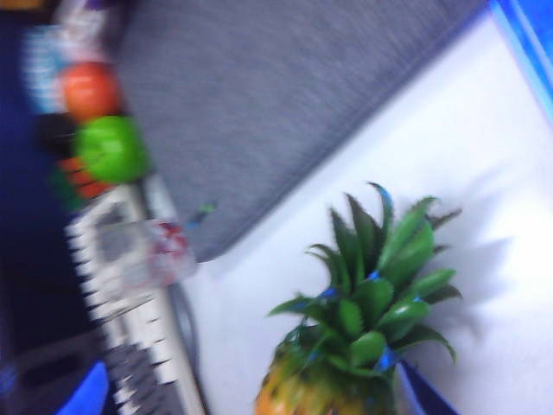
Stretching a string straight from the camera to each, which of the green apple or the pineapple needs less string? Return JSON.
=> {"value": "the pineapple"}
Knock the pineapple into the green apple: which way does the green apple go on camera, right or left? Return JSON.
=> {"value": "left"}
First claim: the green apple is not nearer the camera than the pineapple. Second claim: the pineapple is not nearer the camera than the green apple. Which is mistaken, the second claim or the first claim? Return JSON.
=> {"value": "the second claim"}
When packing items in order from the camera's right side to its left side, would the gripper be packed after the green apple? Return JSON.
=> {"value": "no"}
